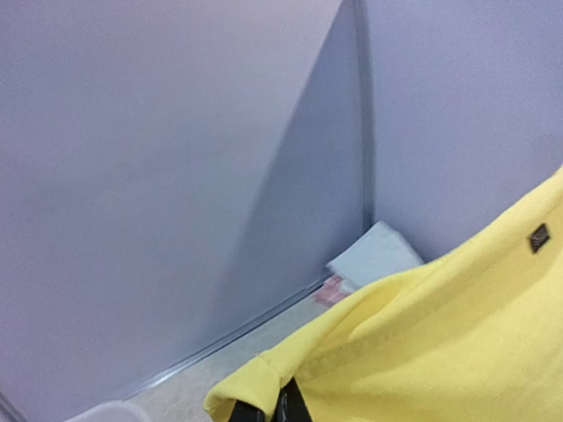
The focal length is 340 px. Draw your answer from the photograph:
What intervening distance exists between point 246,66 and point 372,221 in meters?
0.698

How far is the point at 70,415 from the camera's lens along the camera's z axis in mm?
598

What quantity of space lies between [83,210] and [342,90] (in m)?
0.740

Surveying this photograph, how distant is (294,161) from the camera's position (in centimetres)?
86.3

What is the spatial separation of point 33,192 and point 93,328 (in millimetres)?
316

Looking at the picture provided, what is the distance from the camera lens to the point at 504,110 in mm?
660

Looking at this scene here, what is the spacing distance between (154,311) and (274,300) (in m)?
0.368

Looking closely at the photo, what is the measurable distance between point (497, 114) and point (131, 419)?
3.344 ft

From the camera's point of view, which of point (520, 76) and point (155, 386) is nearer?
point (520, 76)

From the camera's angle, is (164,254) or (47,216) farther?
(164,254)

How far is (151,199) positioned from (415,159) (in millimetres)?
727

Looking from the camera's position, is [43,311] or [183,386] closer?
[43,311]

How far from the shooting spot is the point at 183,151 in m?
0.657

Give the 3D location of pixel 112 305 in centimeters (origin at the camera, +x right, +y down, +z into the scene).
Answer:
(-35.6, 20.0, 63.1)

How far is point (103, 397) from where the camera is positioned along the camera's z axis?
651 millimetres

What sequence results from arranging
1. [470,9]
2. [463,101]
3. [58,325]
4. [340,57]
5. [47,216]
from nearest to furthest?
[47,216]
[58,325]
[470,9]
[463,101]
[340,57]

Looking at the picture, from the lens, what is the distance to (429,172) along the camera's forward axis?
901 mm

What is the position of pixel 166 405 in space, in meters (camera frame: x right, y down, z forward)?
(-0.260, 0.445, 0.647)

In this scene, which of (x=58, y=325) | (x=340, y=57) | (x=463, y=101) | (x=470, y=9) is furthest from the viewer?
(x=340, y=57)

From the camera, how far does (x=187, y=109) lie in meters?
0.636

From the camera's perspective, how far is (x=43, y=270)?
518 mm

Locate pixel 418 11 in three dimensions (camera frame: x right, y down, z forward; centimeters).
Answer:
(36.3, -52.1, 72.4)

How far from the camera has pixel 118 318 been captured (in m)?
0.646
